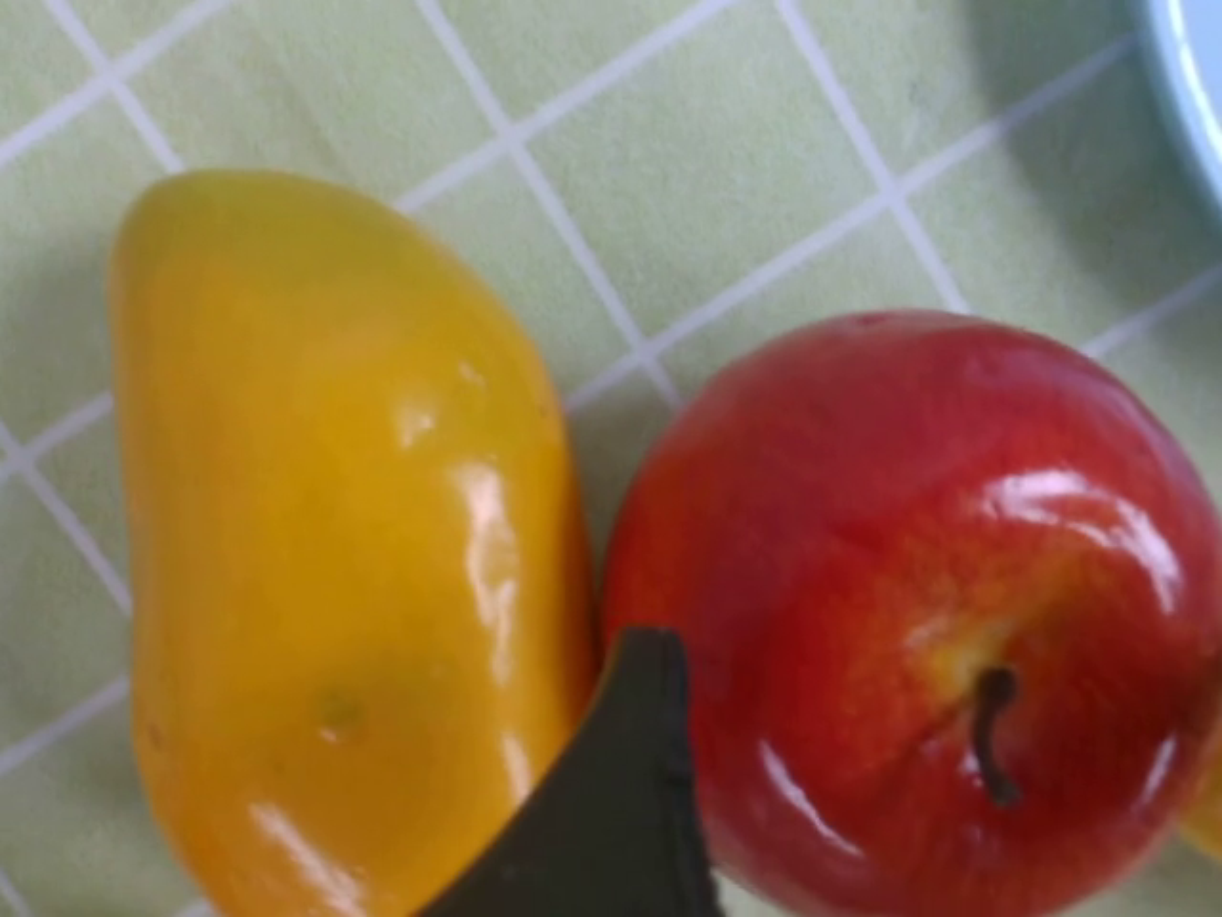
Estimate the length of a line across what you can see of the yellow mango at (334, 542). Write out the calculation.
Actual size ≈ 5.9 cm
Edge pixels: (132, 553), (582, 529)
Size in pixels = √((582 - 132)² + (553 - 529)²) = 451 px
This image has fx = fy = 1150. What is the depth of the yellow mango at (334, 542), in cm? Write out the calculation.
Distance from the camera = focal length × actual size / size in pixels = 1150 × 5.9 / 451 = 15.0 cm
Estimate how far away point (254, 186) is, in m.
0.152
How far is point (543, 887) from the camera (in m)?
0.067
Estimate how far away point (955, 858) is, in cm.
13.2
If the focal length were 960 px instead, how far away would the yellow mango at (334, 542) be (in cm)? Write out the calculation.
Distance from the camera = focal length × actual size / size in pixels = 960 × 5.9 / 451 = 12.6 cm
